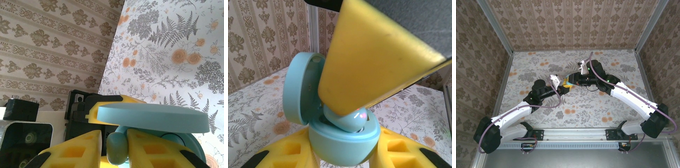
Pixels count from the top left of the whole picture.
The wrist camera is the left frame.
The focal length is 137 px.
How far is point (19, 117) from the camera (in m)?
0.104
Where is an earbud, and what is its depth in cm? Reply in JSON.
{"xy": [117, 148], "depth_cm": 7.9}
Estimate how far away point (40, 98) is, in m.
0.622
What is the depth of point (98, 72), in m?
0.737
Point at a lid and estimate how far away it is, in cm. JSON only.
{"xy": [150, 117], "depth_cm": 5.9}
